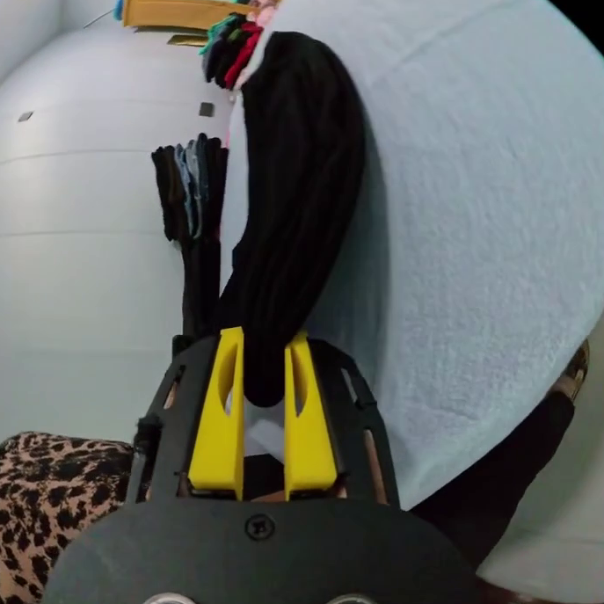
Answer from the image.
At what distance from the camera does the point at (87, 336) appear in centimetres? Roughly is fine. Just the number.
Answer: 70
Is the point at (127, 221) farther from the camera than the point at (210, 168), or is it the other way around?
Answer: point at (127, 221)
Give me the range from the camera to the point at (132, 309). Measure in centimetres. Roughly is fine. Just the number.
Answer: 81
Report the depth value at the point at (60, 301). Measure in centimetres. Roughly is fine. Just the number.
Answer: 67
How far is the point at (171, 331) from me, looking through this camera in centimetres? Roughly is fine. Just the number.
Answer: 87
